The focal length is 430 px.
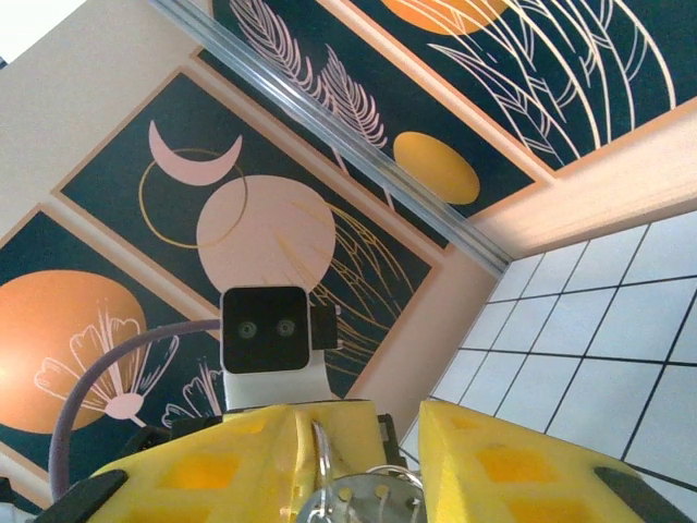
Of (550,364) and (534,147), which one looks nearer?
(550,364)

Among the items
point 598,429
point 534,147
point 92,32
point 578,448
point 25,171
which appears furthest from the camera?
point 92,32

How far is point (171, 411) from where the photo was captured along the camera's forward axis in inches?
27.99

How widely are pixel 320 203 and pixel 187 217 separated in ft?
0.80

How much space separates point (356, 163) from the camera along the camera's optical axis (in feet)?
2.76

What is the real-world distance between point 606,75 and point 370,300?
0.51m

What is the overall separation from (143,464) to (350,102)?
2.502 ft

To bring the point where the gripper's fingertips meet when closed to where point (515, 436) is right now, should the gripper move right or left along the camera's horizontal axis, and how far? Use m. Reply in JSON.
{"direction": "right", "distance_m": 0.026}

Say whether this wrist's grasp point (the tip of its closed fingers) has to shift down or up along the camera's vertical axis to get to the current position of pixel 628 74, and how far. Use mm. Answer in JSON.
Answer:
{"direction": "up", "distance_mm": 227}

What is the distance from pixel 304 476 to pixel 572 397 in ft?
1.44

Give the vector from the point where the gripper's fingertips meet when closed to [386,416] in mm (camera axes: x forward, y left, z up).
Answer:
(113, -16, -38)

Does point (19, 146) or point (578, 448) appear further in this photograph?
point (19, 146)

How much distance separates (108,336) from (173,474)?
74.5 cm

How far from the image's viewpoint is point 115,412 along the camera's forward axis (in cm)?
69.4

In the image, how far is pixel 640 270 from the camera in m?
0.49

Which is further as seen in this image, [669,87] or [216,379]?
[216,379]

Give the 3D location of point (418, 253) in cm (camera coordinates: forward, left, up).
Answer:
(84.8, -13.9, 2.5)

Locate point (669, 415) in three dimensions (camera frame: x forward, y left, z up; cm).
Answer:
(35.0, -26.4, -12.3)

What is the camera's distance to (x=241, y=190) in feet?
2.61

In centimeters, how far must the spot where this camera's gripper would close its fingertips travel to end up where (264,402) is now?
11.7

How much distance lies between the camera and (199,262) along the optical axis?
2.492 ft

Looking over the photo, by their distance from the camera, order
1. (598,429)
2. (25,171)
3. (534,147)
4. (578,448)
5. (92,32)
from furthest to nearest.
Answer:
(92,32) > (25,171) > (534,147) > (598,429) > (578,448)

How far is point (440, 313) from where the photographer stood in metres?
0.84

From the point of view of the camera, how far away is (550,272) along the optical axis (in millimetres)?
666

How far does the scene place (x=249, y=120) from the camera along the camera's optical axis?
816 millimetres

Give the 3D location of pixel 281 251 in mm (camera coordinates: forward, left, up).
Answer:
(794, 123, 27)

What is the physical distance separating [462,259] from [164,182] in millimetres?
581
